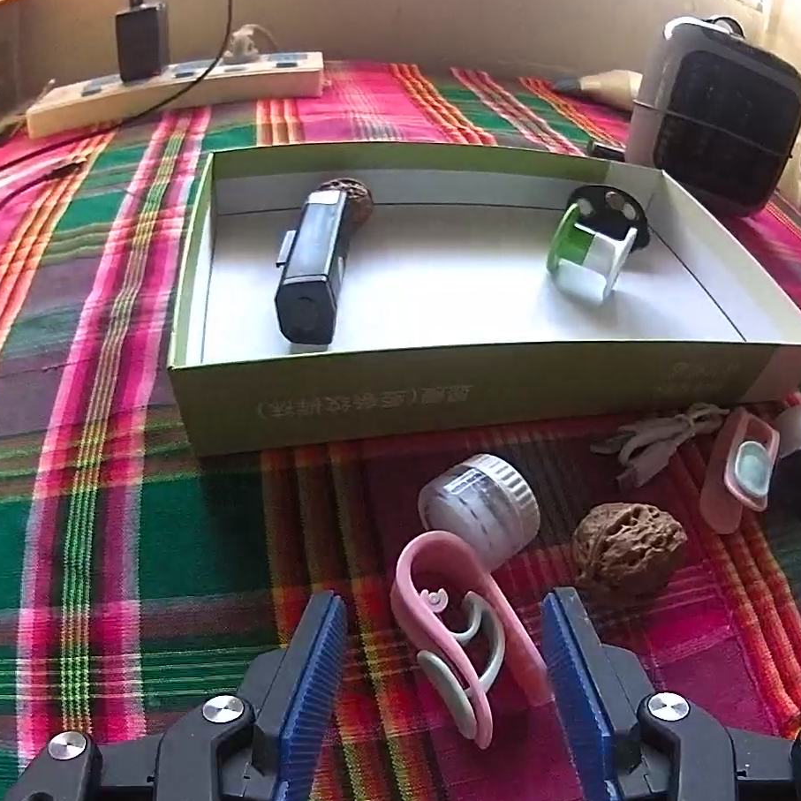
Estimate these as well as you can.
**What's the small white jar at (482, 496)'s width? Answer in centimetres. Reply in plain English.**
From the image, the width of the small white jar at (482, 496) is estimated at 2.2cm.

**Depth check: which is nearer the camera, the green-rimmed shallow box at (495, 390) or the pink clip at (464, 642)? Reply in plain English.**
The nearer to the camera, of the green-rimmed shallow box at (495, 390) and the pink clip at (464, 642), is the pink clip.

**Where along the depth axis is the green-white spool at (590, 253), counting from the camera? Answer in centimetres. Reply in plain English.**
Along the camera's viewing axis, the green-white spool at (590, 253) is 21.0cm out.

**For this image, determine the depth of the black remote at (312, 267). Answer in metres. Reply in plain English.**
From the lens, the black remote at (312, 267) is about 0.163m away.

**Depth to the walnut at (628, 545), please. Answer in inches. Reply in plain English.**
Measured from the camera, the walnut at (628, 545) is 4.9in away.

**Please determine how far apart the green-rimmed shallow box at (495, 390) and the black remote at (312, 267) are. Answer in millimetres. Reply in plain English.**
The distance from the green-rimmed shallow box at (495, 390) to the black remote at (312, 267) is 71mm.

